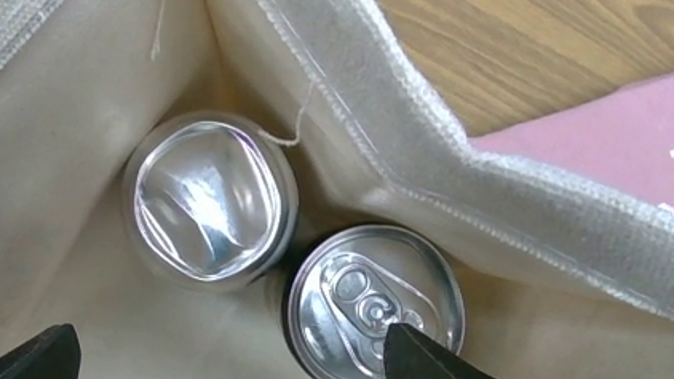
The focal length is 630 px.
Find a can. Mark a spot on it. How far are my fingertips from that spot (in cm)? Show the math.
Where the fingertips would meet: at (227, 337), depth ≈ 14.9 cm
Can: at (374, 275), depth ≈ 19.1 cm
Forward = object depth − fingertip depth = 19.1 − 14.9 = 4.2 cm
Right of the fingertips ≈ 4.3 cm
Down from the fingertips ≈ -1.3 cm
Straight-line distance = √(forward² + right² + down²) = √(4.2² + 4.3² + (-1.3)²) = 6.1 cm
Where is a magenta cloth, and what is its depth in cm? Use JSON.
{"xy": [673, 139], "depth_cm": 32.4}
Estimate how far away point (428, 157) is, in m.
0.093
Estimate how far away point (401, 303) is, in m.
0.192
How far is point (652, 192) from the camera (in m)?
0.324
